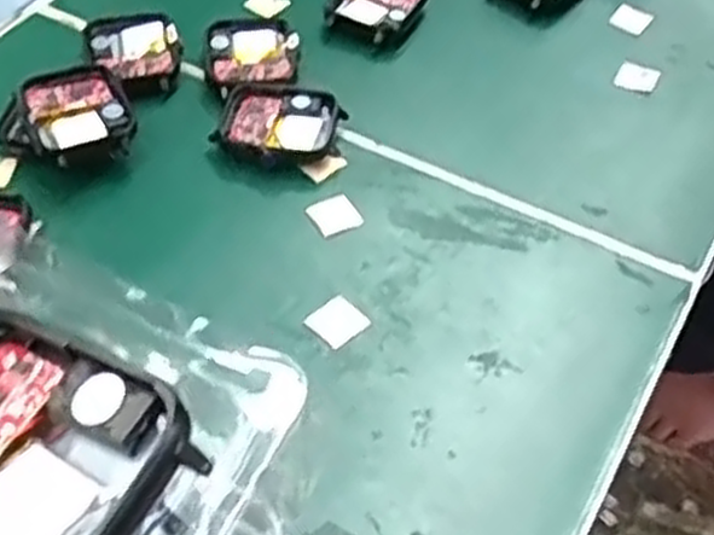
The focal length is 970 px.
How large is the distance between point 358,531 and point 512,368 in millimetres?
74

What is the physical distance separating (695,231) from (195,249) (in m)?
0.177

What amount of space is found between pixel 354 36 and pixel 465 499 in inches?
8.49

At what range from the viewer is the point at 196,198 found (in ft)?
1.153

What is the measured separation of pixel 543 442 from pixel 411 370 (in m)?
0.046

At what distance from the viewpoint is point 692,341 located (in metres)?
0.799

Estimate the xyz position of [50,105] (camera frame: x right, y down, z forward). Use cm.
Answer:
(-11.3, -6.0, 35.3)

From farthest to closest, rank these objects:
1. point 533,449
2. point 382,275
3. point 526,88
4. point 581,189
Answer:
point 526,88 → point 581,189 → point 382,275 → point 533,449

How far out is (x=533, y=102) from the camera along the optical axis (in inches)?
15.77

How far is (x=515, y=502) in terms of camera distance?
0.278 m

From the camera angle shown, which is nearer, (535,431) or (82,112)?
(535,431)

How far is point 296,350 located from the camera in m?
0.313

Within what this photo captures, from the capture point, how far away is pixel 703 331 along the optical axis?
79.0 centimetres

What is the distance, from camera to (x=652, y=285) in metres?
0.333

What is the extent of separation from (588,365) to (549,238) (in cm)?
5.6

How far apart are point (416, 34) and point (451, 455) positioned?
0.663ft

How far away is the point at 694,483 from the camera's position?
1.129m

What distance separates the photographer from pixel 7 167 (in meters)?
0.357

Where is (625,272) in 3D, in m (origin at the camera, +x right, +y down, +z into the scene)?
(0.092, 0.002, 0.338)

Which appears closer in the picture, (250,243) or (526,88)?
(250,243)

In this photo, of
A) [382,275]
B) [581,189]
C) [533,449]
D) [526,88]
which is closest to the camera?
[533,449]

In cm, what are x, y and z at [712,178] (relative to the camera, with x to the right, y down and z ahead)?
(13.4, -3.4, 37.2)

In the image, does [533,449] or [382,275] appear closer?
[533,449]
